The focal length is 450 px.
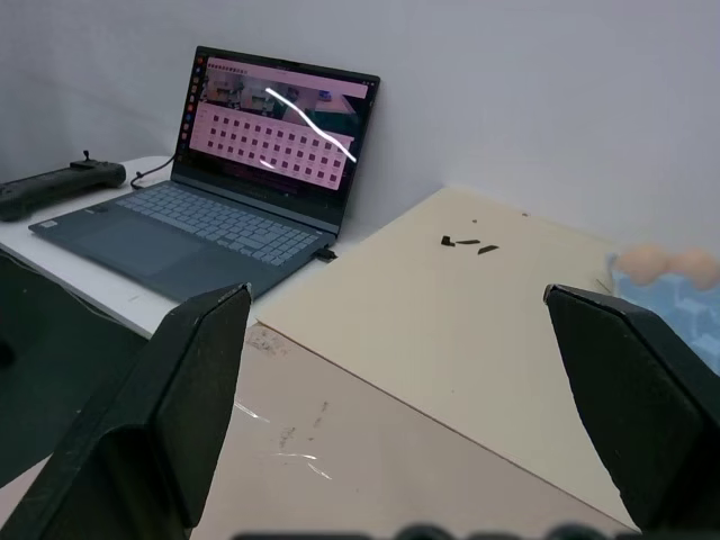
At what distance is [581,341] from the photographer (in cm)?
8.9

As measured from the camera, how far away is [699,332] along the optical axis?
1.084 feet

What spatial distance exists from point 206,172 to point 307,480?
59.9 centimetres

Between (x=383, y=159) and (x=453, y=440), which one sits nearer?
(x=453, y=440)

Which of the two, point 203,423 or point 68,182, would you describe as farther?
point 68,182

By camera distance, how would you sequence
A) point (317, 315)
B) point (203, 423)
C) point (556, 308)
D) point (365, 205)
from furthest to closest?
point (365, 205), point (317, 315), point (556, 308), point (203, 423)

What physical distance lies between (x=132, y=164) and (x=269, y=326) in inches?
24.59

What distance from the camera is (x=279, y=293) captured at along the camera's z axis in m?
0.503

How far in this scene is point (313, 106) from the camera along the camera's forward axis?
25.49 inches

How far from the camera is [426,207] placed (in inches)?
22.22

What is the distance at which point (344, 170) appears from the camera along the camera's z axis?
634mm

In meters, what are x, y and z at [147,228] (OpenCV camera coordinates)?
(-0.276, -0.057, 0.575)

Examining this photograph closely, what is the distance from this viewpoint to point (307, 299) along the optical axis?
1.195 ft

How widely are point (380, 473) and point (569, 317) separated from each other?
0.585 ft

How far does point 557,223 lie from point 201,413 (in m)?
0.587

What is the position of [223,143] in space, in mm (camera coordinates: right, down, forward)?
(-217, -205, 703)

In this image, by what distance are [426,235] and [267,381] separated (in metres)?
0.279

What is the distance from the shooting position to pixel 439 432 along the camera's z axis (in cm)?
26.7

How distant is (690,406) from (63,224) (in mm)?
658

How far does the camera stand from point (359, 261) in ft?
1.414

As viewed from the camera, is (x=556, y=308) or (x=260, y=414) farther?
(x=260, y=414)

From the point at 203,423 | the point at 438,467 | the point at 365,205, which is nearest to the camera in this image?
the point at 203,423

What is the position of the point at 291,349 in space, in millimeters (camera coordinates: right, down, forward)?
(-48, 54, 313)
